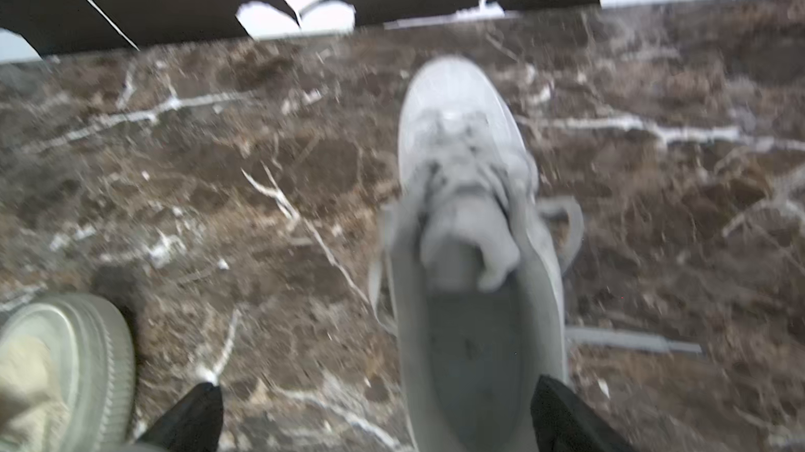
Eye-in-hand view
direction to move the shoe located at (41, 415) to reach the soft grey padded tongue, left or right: right
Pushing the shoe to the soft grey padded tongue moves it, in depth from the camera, closer
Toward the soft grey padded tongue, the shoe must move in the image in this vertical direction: up.
